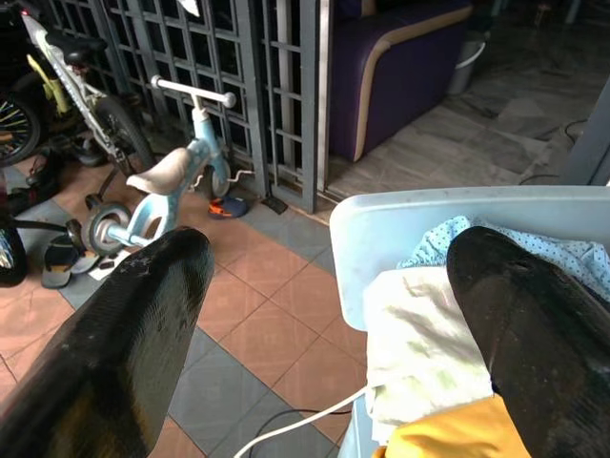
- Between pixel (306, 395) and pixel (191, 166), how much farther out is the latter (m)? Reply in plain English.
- Measured from the camera, pixel (191, 166) sits behind pixel (306, 395) by 0.280 m.
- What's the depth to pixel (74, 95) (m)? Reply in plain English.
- Measured from the camera, pixel (74, 95) is 1.412 m away.
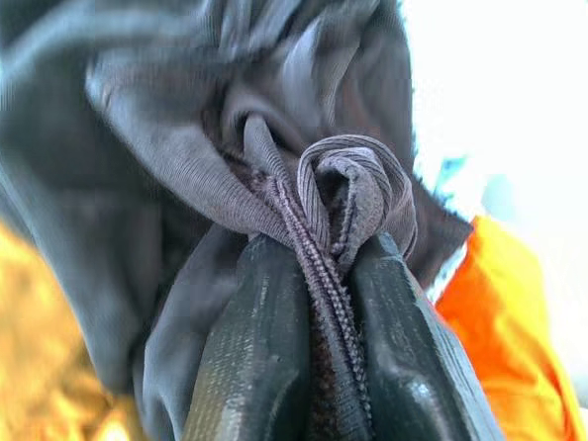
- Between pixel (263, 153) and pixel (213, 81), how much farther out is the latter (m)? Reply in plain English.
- Measured from the camera, pixel (213, 81) sits behind pixel (263, 153) by 0.025 m.
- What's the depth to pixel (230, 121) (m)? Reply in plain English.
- Measured from the camera, pixel (230, 121) is 0.108 m away.
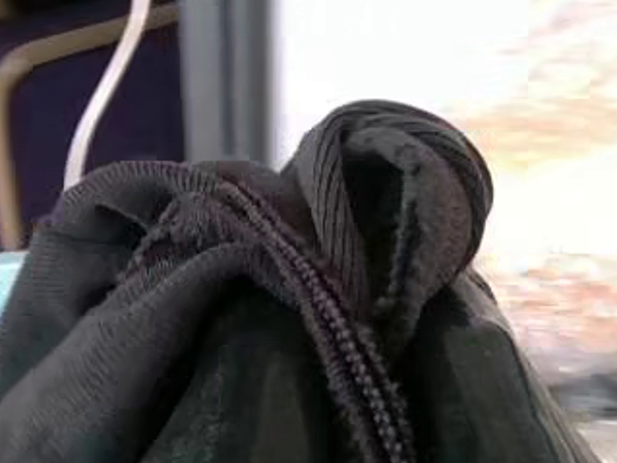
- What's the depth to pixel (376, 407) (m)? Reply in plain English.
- Measured from the camera, pixel (376, 407) is 0.065 m away.
